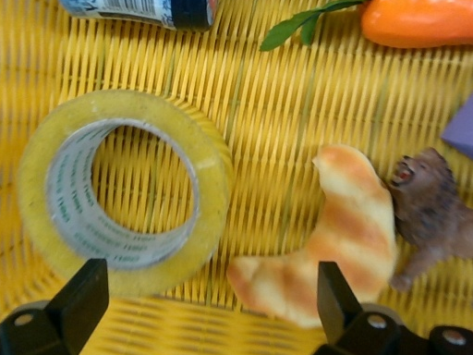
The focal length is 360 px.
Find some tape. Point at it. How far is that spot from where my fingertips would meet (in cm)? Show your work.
Where the fingertips would meet: at (216, 269), depth ≈ 16.4 cm
Tape: at (69, 227), depth ≈ 19.9 cm
Ahead = object depth − fingertip depth = 19.9 − 16.4 = 3.5 cm
Right of the fingertips ≈ -8.4 cm
Down from the fingertips ≈ -1.0 cm
Total distance = √(ahead² + right² + down²) = √(3.5² + (-8.4)² + (-1.0)²) = 9.2 cm
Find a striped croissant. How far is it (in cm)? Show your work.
Location: (353, 235)
Opposite edges: (274, 315), (381, 183)
Apparent size = √((381 − 274)² + (315 − 183)²) = 170 px
Real size ≈ 10.2 cm
Depth = focal length × real size / apparent size = 360 × 10.2 / 170 = 21.6 cm
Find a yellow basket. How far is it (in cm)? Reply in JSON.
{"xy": [345, 89], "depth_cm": 21.9}
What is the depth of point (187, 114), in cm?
18.3
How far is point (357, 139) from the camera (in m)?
0.222
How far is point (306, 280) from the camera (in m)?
0.206
